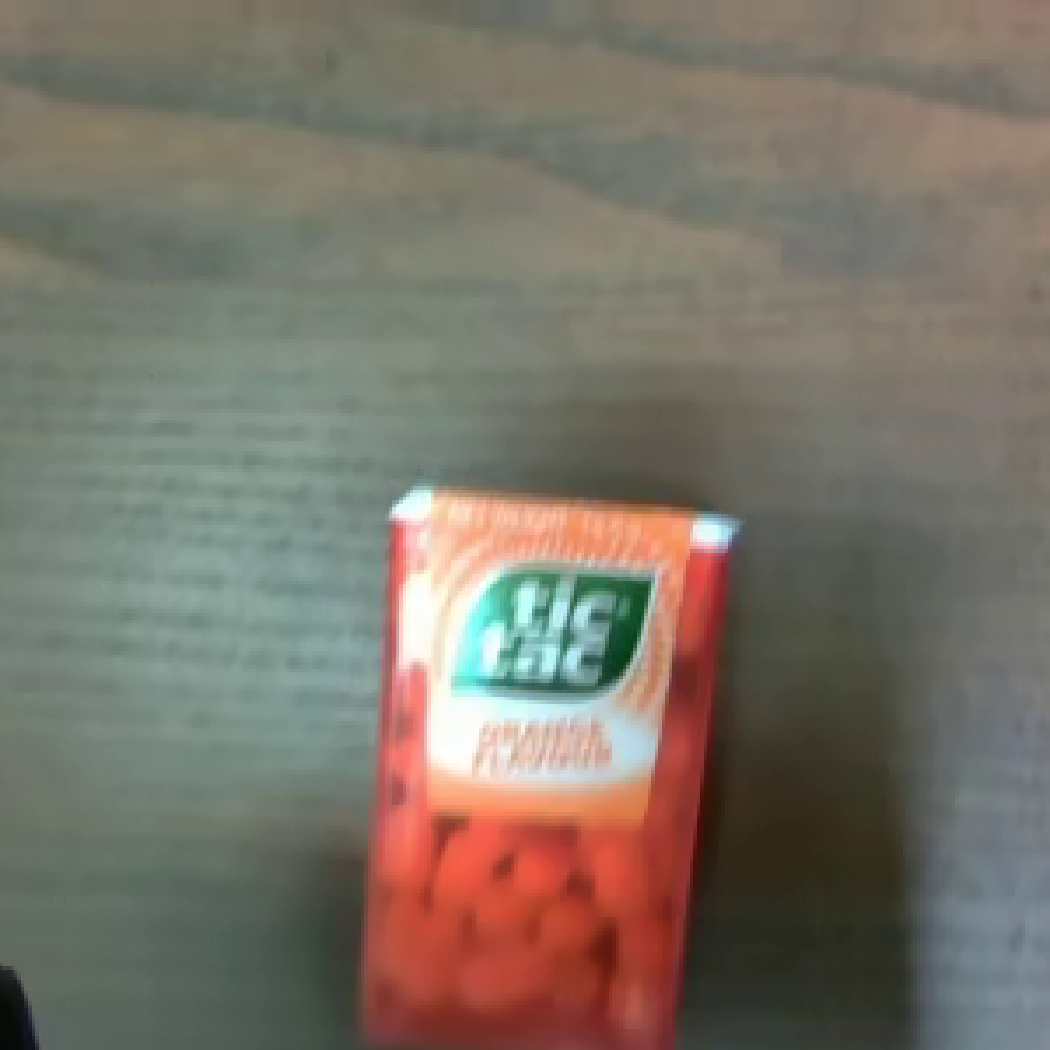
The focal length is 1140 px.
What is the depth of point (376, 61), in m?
0.138
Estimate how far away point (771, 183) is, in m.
0.138
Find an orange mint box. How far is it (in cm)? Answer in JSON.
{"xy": [551, 617], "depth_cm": 11.9}
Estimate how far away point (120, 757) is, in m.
0.142
